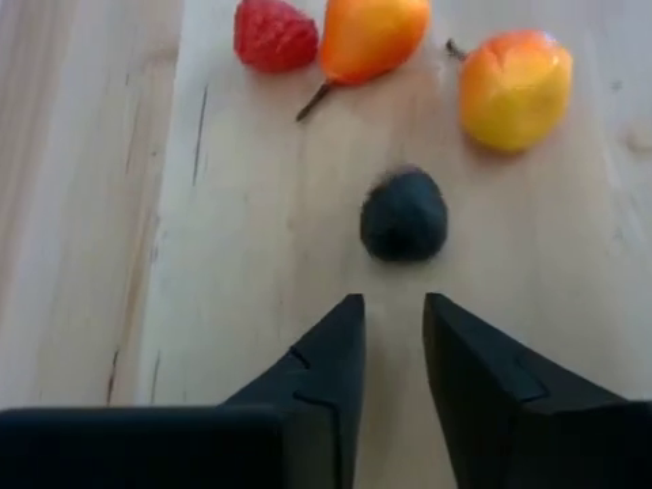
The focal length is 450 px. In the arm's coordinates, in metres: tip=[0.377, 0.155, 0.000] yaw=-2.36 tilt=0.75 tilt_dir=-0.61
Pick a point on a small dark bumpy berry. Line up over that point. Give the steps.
Small dark bumpy berry: at (405, 212)
Going straight down, the gripper lands at: (406, 322)
Gap right in the picture ≈ 0.002 m
Gap up in the picture ≈ 0.025 m
Picture right, in the arm's axes = (cos(yaw), sin(yaw)) = (cos(-2.36), sin(-2.36)) = (-0.710, -0.704)
Picture up, in the arm's axes = (-sin(yaw), cos(yaw)) = (0.704, -0.710)
Move = gap right × picture right + gap up × picture up = 0.002 × (-0.710, -0.704) + 0.025 × (0.704, -0.710) = (0.016, -0.019) m
Target = tip + move = (0.377, 0.155) + (0.016, -0.019) = (0.393, 0.136) m
Distance to move = √(0.016² + (-0.019)²) = 0.025 m
Lined up to begin with (within 0.02 m)? 0.025 ≥ 0.02, so no
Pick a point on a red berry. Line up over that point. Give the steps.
Red berry: at (275, 29)
Going straight down, the gripper lands at: (406, 322)
Gap right in the picture ≈ -0.036 m
Gap up in the picture ≈ 0.086 m
Picture right, in the arm's axes = (cos(yaw), sin(yaw)) = (cos(-2.36), sin(-2.36)) = (-0.710, -0.704)
Picture up, in the arm's axes = (-sin(yaw), cos(yaw)) = (0.704, -0.710)
Move = gap right × picture right + gap up × picture up = -0.036 × (-0.710, -0.704) + 0.086 × (0.704, -0.710) = (0.086, -0.036) m
Target = tip + move = (0.377, 0.155) + (0.086, -0.036) = (0.463, 0.119) m
Distance to move = √(0.086² + (-0.036)²) = 0.093 m
Lined up to begin with (within 0.02 m)? 0.093 ≥ 0.02, so no
